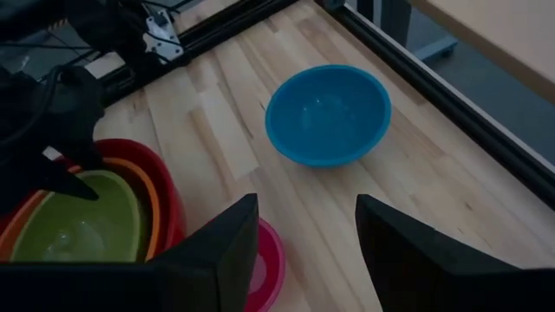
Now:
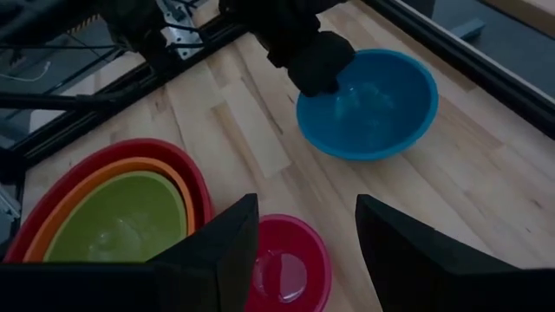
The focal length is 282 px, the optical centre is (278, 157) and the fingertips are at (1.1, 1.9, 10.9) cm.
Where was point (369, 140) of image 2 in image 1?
[331, 148]
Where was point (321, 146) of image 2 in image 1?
[287, 153]
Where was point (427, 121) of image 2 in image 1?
[381, 131]
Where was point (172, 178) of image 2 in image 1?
[139, 179]
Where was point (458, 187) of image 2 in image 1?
[405, 192]
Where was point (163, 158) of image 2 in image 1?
[134, 158]
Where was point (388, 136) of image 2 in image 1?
[347, 144]
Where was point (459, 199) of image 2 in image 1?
[405, 202]
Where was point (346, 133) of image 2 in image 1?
[311, 140]
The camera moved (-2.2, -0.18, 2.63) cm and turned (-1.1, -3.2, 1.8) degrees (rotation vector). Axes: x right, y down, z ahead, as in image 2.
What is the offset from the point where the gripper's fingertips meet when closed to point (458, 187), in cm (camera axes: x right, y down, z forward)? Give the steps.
In image 1: (405, 192)
Lens distortion: small
Without the rotation = (405, 192) rotated by (1.1, 3.2, -1.8) degrees = (425, 183)
Parallax in x = 425 - 458 = -33 px
Pixels from centre = 425 - 278 = 147 px
Depth = (focal length × move right - pixels from centre × move ahead) / parallax = (282 × (-2.2) - 147 × 2.63) / (-33) = (-620.4 - 386.61) / (-33) = -1007.01 / (-33) = 30.5 cm
Right of the camera ≈ 19.6 cm
Down from the camera ≈ 3.3 cm
Offset = (right, down, depth) - fingertips = (19.6, 3.3, 30.5) - (1.1, 1.9, 10.9) = (18.5, 1.4, 19.6) cm
If I closed now, would that point be between the fingertips? no
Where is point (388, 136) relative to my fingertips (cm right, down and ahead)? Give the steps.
In image 1: (347, 144)
Lens distortion: small
Without the rotation = (347, 144) rotated by (1.1, 3.2, -1.8) degrees = (363, 136)
Parallax in x = 363 - 388 = -25 px
Pixels from centre = 363 - 278 = 85 px
Depth = (focal length × move right - pixels from centre × move ahead) / parallax = (282 × (-2.2) - 85 × 2.63) / (-25) = (-620.4 - 223.55) / (-25) = -843.95 / (-25) = 33.8 cm
Right of the camera = (x - centre x) × depth / focal length = (388 - 278) × 33.8 / 282 = 13.2 cm
Down from the camera = (y - centre y) × depth / focal length = (136 - 157) × 33.8 / 282 = -2.5 cm
Offset = (right, down, depth) - fingertips = (13.2, -2.5, 33.8) - (1.1, 1.9, 10.9) = (12.1, -4.4, 22.9) cm
If I closed now, would that point be between the fingertips? no
